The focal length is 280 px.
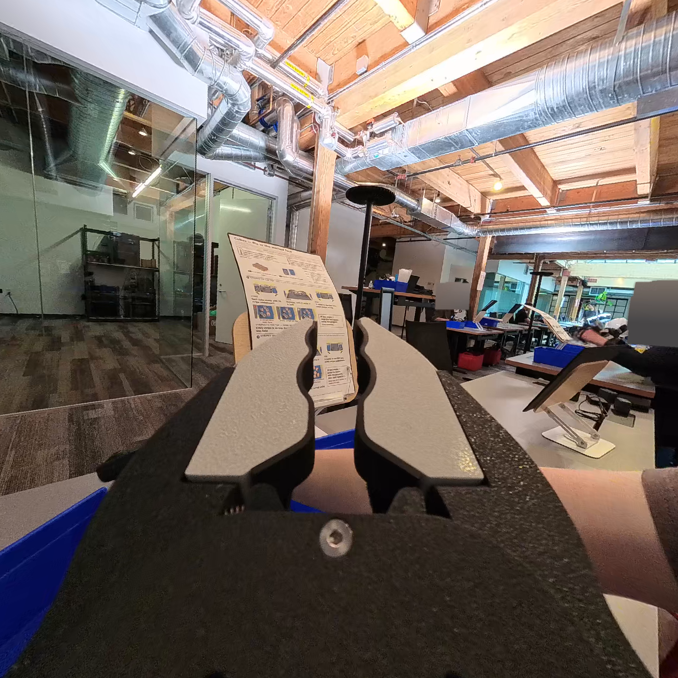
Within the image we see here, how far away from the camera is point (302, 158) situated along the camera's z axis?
3.293m

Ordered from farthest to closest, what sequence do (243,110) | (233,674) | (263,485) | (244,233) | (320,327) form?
1. (244,233)
2. (243,110)
3. (320,327)
4. (263,485)
5. (233,674)

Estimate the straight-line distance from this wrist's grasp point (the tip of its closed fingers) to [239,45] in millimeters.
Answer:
3035

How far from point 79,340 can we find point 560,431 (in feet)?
18.282

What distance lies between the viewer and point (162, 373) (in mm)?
3185

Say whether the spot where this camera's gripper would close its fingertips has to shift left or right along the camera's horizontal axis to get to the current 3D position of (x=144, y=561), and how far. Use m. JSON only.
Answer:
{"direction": "left", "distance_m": 0.032}

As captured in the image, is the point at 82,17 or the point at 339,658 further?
the point at 82,17

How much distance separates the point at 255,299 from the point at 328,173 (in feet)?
10.590

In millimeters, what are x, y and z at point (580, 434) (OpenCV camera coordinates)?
(938, 372, 1107)

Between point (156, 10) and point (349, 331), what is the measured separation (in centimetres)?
268.6

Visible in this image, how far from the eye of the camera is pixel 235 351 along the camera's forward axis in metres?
0.579

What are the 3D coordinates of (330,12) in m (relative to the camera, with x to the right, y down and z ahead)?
(-0.059, -2.231, 1.946)

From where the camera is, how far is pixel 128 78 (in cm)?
203.6

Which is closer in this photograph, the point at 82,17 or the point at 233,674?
the point at 233,674

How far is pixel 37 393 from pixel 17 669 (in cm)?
345.4

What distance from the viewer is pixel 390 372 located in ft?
0.309

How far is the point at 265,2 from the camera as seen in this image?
2.424m

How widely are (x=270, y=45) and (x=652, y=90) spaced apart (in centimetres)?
299.8

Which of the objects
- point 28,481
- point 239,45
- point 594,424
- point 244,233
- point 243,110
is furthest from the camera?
point 244,233

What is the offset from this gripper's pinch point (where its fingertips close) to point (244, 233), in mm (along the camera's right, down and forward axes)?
(-1507, -1674, 4380)

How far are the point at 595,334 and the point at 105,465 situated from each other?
8.733 ft

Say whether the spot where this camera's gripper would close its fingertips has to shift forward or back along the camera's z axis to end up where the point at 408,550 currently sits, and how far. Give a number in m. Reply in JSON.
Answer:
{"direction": "back", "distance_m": 0.096}

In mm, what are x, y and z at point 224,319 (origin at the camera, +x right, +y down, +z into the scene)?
(-1972, -344, 4910)

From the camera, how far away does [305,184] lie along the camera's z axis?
14.853 ft

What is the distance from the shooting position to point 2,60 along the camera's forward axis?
256.7cm

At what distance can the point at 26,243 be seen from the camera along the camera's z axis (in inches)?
178.03
